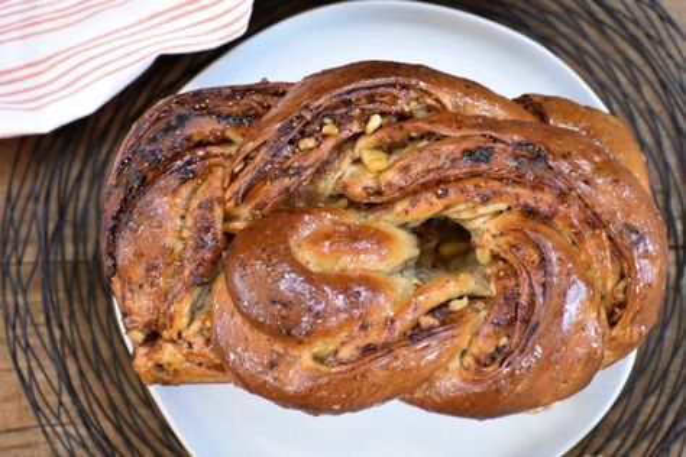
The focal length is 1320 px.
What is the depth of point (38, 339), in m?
0.735
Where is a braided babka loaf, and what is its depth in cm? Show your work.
Position in the image: (384, 240)
Edges: (106, 232), (666, 253)
Size in pixels = √((666 - 106)² + (253 - 232)²) = 560 px
True size ≈ 24.0 cm
Depth = focal length · true size / size in pixels = 1320 · 24.0 / 560 = 56.6 cm
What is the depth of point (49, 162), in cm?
73.6
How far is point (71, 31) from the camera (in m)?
0.724
